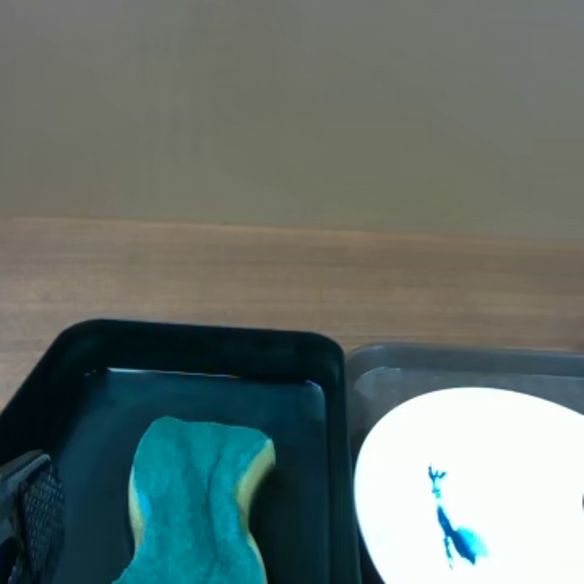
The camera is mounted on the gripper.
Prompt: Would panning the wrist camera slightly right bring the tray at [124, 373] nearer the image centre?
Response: no

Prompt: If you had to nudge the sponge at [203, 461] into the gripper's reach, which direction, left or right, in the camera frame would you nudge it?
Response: right

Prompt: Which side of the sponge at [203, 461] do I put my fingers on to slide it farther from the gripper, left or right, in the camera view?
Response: right

